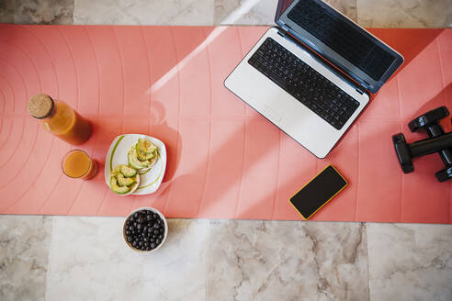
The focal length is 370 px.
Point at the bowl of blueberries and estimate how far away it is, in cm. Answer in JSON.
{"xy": [145, 229], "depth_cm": 105.6}
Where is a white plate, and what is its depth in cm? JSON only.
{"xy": [121, 159], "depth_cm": 111.7}
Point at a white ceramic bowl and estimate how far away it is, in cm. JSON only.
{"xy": [164, 232], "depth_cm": 106.3}
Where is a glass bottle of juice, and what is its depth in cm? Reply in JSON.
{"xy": [60, 119], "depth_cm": 104.1}
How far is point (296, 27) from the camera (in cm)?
107.0
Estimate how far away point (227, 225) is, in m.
1.14
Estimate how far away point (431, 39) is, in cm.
119.3
